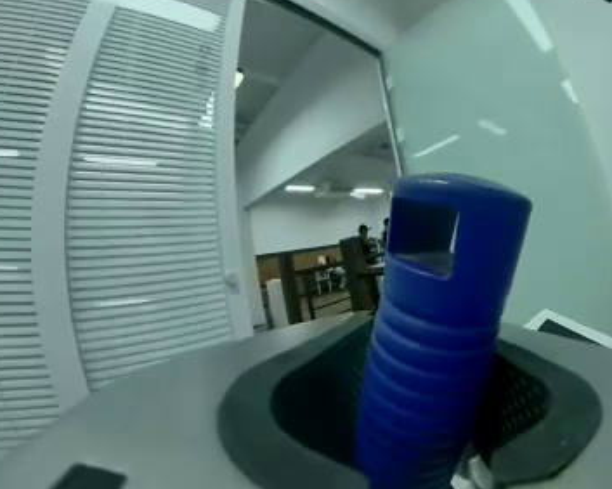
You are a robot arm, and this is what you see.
Estimate how far from the lens the surface at column 299, row 248 is. (Unit: m) -> 4.96 metres
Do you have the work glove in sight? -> No
Where in the image can you see the blue ribbed grip? -> column 436, row 328
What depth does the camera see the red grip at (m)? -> Not in the image
